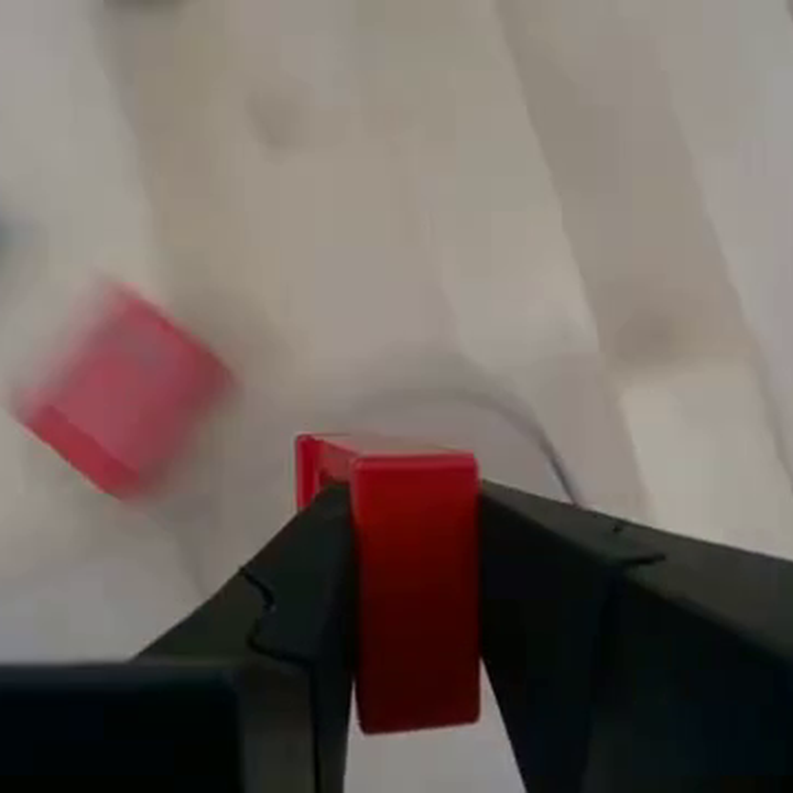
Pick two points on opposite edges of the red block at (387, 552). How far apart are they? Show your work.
Physical span ≈ 3.4 cm
Edges: (387, 450), (387, 732)
Apparent span = 732 - 450 = 282 px
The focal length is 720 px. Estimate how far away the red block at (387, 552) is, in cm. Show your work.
Distance = focal length × physical span / apparent span = 720 × 3.4 / 282 = 8.7 cm
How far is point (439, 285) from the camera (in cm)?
24.4
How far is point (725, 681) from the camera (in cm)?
4.4
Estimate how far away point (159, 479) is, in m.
0.249
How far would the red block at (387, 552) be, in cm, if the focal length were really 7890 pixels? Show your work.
Distance = focal length × physical span / apparent span = 7890 × 3.4 / 282 = 95.1 cm
